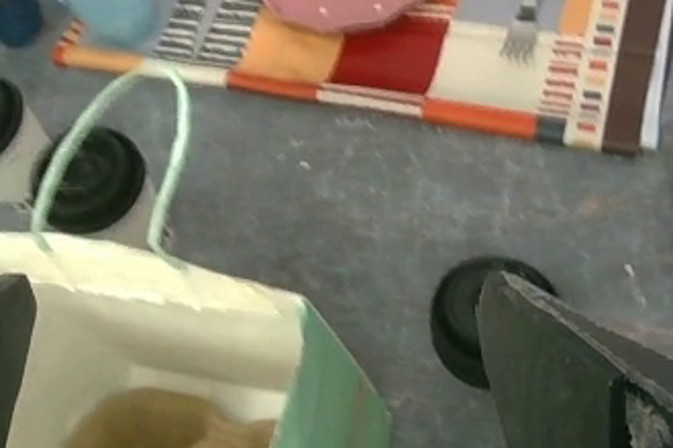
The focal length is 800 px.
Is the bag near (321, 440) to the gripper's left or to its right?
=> Right.
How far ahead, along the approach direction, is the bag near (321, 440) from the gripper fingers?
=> 6.6 cm.
